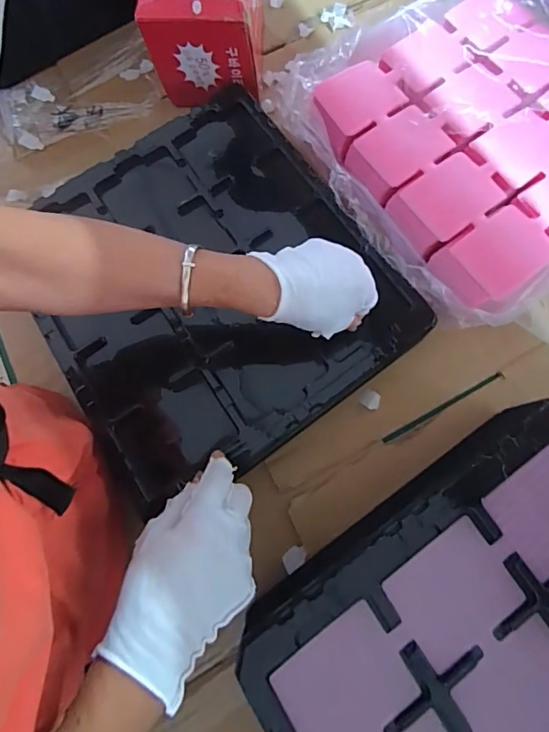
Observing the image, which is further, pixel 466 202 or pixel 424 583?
pixel 466 202

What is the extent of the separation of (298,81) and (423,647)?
1.835 feet

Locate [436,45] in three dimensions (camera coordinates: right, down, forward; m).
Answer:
(0.199, -0.395, 0.514)

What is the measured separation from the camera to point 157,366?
607mm

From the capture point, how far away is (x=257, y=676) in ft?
1.329

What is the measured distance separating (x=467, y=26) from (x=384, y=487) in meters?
0.547

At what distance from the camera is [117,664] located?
13.27 inches

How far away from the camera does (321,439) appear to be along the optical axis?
21.02 inches

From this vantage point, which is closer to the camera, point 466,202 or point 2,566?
point 2,566

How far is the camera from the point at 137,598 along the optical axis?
348 millimetres

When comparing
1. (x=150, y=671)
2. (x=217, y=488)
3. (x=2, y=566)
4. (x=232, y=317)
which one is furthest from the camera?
(x=232, y=317)

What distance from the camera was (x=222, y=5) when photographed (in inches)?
18.30

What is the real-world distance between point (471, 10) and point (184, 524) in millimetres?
643

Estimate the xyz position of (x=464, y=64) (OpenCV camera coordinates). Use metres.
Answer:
(0.229, -0.365, 0.508)

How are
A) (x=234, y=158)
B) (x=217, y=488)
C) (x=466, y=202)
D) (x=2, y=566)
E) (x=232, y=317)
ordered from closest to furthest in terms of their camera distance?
(x=2, y=566), (x=217, y=488), (x=466, y=202), (x=234, y=158), (x=232, y=317)

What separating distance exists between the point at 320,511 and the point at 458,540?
5.85 inches

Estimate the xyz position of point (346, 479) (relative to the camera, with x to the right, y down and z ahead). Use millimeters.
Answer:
(77, 107, 524)

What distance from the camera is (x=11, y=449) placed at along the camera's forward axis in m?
0.367

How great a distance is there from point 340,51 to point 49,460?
0.532m

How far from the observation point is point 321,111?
52.0 cm

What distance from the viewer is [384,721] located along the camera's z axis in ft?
1.312

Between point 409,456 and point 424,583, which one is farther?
point 409,456

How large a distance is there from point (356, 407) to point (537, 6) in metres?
0.517
